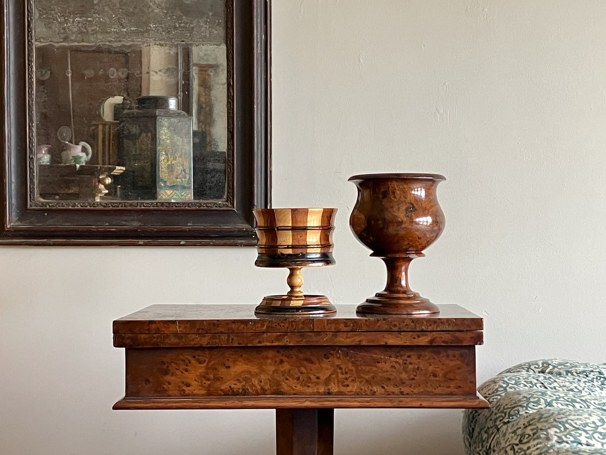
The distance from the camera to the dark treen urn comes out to 1.67 m.
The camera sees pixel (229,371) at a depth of 1.63 m.
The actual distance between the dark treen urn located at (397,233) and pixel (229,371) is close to 0.34 m.
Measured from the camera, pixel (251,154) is 2.20 m away.
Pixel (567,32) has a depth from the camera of 2.24 m.
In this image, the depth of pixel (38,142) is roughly 2.21 m.
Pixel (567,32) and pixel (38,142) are 1.15 m apart.
